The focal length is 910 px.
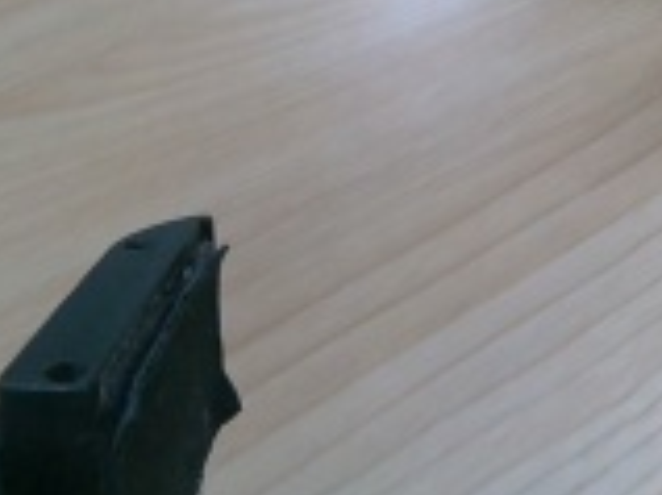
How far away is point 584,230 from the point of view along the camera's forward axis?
0.668 feet

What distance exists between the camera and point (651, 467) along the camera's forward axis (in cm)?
16.9

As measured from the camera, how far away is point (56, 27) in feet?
0.862

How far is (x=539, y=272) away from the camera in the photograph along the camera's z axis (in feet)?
0.650

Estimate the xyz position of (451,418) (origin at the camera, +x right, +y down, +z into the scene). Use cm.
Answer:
(2.4, 3.4, 17.9)

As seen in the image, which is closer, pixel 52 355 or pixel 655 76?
pixel 52 355

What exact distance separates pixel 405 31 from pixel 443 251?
0.250 ft

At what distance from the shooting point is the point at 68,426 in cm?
7.1

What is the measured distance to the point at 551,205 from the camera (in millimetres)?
209

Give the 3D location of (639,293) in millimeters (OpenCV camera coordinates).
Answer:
(67, 10, 192)

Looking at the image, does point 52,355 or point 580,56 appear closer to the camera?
point 52,355

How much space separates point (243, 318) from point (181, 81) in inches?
3.09

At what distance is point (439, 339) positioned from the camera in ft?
0.625

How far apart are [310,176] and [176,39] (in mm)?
66

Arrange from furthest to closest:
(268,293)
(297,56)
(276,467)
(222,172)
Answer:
(297,56) > (222,172) > (268,293) > (276,467)

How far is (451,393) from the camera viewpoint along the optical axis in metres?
0.183

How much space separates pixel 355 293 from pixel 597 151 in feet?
0.233

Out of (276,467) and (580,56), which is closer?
(276,467)

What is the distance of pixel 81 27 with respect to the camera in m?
0.262

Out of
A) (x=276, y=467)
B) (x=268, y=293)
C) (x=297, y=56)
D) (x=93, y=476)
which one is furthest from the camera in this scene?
(x=297, y=56)

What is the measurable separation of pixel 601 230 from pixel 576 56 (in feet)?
0.194

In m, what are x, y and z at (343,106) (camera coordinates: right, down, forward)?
(0.004, -0.037, 0.234)

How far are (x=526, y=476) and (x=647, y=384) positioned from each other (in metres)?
0.032
